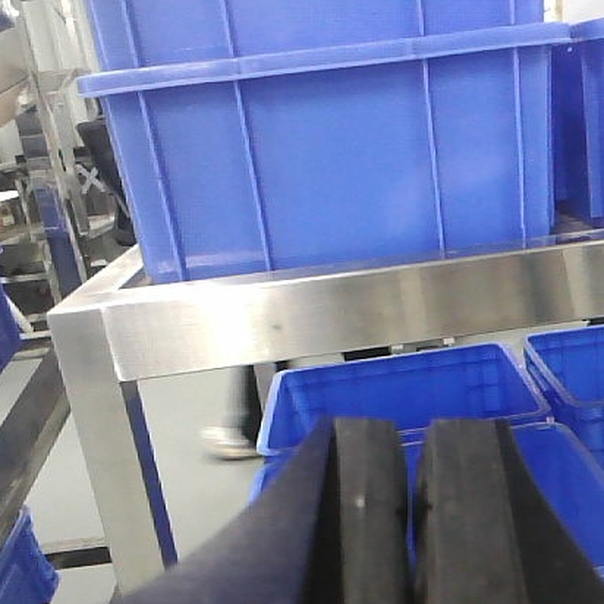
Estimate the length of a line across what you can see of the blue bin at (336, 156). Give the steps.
Actual size ≈ 32.0 cm
Opposite edges: (125, 181), (548, 133)
Size in pixels = √((548 − 125)² + (181 − 133)²) = 426 px
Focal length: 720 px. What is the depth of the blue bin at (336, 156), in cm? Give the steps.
Distance = focal length × actual size / size in pixels = 720 × 32.0 / 426 = 54.1 cm
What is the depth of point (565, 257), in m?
0.525
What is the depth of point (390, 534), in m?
0.095
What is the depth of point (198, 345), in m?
0.520
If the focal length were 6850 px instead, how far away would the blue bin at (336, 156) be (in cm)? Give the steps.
Distance = focal length × actual size / size in pixels = 6850 × 32.0 / 426 = 514.6 cm
